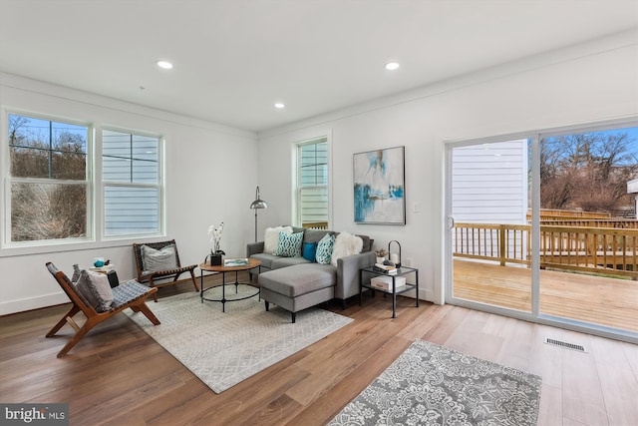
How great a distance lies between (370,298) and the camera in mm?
3793

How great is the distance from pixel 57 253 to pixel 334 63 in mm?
4096

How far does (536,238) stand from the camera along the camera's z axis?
9.80ft

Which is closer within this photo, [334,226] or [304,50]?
[304,50]

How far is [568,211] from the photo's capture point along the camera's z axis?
2.89m

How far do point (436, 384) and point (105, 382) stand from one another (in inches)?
92.0

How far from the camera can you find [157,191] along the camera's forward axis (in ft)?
15.0

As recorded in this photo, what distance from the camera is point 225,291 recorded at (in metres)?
4.09

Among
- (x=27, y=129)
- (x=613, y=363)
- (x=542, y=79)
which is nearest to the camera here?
(x=613, y=363)

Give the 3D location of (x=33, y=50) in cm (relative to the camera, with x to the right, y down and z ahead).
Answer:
(-273, -156, 274)

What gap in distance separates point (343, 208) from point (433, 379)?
276cm

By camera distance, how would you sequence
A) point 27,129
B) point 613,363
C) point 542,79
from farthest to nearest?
point 27,129 > point 542,79 > point 613,363

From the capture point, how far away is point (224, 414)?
172cm

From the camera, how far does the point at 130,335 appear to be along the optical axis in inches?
109

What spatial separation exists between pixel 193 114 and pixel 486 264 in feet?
15.7

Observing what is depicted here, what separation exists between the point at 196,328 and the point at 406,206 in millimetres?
2840

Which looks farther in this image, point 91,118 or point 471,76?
point 91,118

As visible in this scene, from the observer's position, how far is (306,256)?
4191 mm

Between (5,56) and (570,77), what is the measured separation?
18.0 feet

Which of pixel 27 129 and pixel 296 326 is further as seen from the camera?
pixel 27 129

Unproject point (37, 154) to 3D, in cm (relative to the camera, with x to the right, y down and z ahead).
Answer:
(-352, -73, 357)

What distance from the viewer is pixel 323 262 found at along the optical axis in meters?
3.79

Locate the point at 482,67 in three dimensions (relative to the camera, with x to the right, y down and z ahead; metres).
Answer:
(1.76, -1.56, 3.07)
